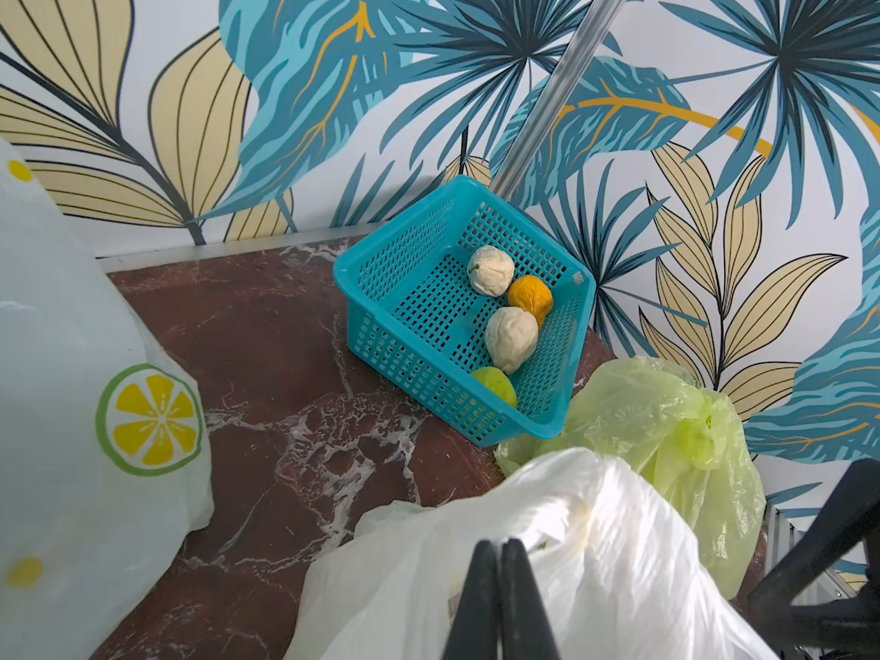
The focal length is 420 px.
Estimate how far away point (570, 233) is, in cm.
80.7
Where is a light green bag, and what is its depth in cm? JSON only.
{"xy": [642, 415], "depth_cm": 40.7}
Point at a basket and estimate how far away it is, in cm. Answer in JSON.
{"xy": [419, 316], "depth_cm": 55.2}
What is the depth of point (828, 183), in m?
0.569
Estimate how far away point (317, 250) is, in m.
0.530
